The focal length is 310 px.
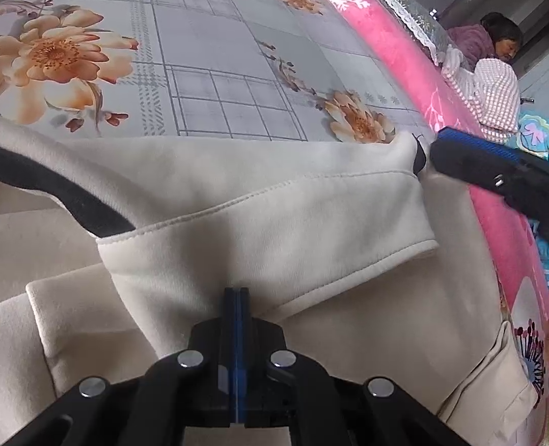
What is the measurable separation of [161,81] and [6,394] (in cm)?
18.9

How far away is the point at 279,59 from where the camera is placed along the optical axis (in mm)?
267

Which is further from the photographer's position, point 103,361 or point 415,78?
point 415,78

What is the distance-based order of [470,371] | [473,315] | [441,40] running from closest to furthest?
1. [470,371]
2. [473,315]
3. [441,40]

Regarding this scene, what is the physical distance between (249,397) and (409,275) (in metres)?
0.163

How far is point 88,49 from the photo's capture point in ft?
0.514

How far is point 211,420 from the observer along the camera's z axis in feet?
0.212

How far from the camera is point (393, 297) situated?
186mm

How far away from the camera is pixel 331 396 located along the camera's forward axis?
0.064m

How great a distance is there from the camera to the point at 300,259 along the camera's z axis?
0.434 feet

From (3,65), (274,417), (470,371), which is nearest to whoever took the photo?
(274,417)

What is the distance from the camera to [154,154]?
0.122m

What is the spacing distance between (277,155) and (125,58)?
124mm

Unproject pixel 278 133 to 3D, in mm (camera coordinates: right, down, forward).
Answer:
(4, -63, 215)

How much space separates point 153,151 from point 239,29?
20.8cm

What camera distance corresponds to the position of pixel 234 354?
3.23 inches

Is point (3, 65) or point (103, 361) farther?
point (3, 65)

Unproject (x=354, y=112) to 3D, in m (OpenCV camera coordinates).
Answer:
(0.082, -0.110, 0.294)

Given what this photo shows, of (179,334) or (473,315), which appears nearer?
(179,334)

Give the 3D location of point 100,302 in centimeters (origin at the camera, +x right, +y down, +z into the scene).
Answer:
(-5.8, 2.7, 9.2)

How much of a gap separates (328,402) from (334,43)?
41.4 centimetres

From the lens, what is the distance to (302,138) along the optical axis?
8.94 inches
